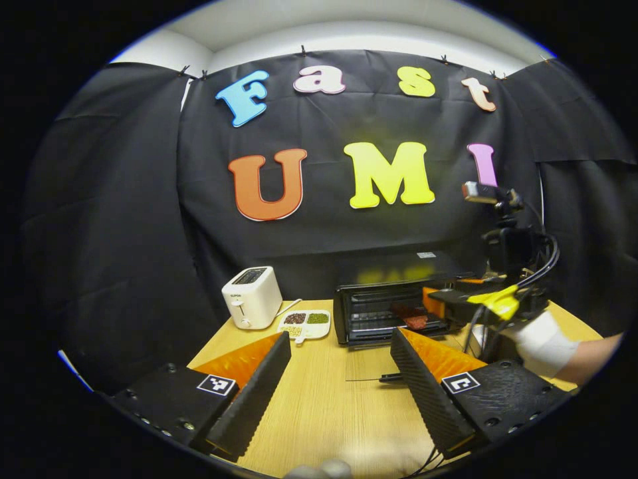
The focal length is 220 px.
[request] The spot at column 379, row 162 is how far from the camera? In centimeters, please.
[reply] Approximately 71.8 cm
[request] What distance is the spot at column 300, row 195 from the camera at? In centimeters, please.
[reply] Approximately 74.6 cm
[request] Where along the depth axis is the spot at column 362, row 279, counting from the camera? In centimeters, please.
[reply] Approximately 43.5 cm
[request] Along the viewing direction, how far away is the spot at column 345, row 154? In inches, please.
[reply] Approximately 28.4 in
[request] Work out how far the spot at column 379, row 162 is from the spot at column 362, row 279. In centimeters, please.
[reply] Approximately 52.3 cm
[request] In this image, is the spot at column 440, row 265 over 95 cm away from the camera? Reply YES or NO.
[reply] NO
